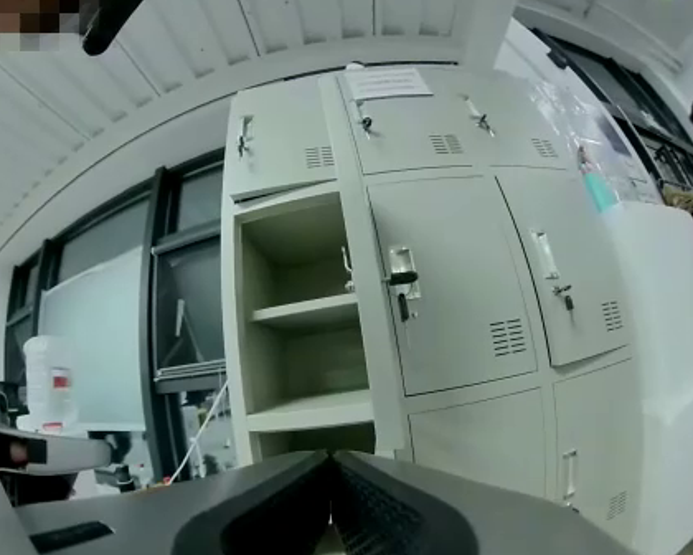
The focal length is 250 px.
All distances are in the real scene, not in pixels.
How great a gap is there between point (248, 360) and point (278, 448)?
0.721ft

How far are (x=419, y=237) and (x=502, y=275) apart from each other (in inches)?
6.85

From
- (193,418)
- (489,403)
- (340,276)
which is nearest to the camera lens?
(489,403)

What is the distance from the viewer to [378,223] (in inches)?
19.32

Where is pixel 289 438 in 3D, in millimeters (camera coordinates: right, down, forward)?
(-144, 402, 537)

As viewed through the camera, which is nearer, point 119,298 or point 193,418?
point 193,418

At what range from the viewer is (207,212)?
1.61 m

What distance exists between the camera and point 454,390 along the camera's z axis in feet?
1.24

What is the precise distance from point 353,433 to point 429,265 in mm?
616

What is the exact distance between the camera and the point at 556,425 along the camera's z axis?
0.34m

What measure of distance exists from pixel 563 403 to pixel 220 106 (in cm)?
202.7

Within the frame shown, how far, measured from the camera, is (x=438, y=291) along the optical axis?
1.438 ft

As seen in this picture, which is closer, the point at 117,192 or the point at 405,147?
the point at 405,147

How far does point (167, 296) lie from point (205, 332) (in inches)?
13.55

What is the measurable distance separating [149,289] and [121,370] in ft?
1.92

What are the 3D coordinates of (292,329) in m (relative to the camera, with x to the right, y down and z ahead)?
(-0.158, 0.150, 0.712)

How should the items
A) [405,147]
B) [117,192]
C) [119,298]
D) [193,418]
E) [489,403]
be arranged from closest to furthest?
[489,403], [405,147], [193,418], [119,298], [117,192]

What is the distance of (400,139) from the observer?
1.850 feet

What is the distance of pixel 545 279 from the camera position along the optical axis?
0.43 metres

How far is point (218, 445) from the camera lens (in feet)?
3.97

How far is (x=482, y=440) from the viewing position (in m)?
0.34

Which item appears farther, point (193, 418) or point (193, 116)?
point (193, 116)

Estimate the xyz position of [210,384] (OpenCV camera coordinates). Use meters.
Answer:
(-0.685, 0.511, 1.070)
